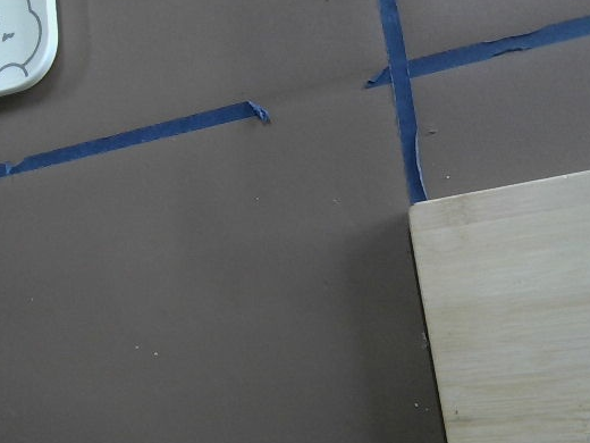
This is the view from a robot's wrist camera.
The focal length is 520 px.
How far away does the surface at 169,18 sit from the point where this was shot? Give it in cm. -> Approximately 33.9 cm.
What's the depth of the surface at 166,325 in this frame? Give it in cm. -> Approximately 32.6 cm.
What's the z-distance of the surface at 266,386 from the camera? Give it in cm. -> Approximately 30.5 cm.
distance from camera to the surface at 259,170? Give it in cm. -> Approximately 31.5 cm.
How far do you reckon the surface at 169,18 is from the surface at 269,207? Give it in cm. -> Approximately 14.1 cm.
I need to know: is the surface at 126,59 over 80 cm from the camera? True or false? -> False.
